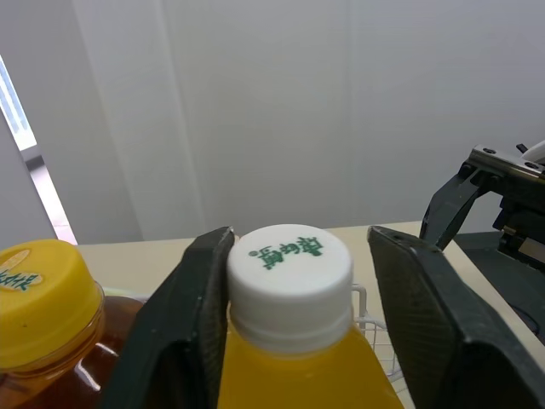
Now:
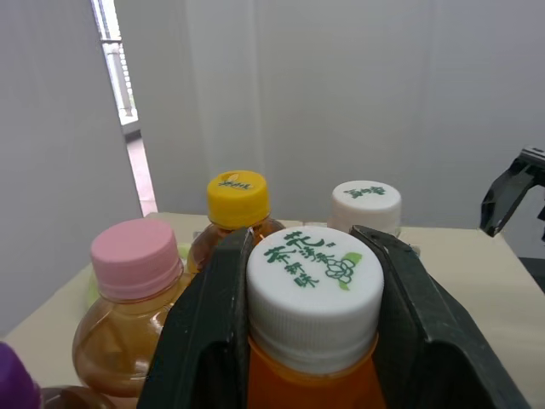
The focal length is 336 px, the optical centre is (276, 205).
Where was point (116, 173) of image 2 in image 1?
[8, 207]
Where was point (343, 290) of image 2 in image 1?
moved
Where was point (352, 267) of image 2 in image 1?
moved
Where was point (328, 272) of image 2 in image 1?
moved
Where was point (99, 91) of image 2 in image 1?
out of view
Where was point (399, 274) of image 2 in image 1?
on the gripper
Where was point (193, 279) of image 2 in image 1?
on the gripper
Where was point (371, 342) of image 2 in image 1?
on the gripper
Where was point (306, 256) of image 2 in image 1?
moved
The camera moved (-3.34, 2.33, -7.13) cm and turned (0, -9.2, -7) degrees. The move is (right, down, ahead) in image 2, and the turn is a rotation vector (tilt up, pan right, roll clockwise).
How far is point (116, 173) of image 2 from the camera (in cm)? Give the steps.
Same point in image 1: (8, 207)
Lens distortion: too large to triangulate
Depth by eye ≈ 81.3 cm
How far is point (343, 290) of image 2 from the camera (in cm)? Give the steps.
Same point in image 1: it moved, so can't triangulate
Depth by eye ≈ 6.7 cm
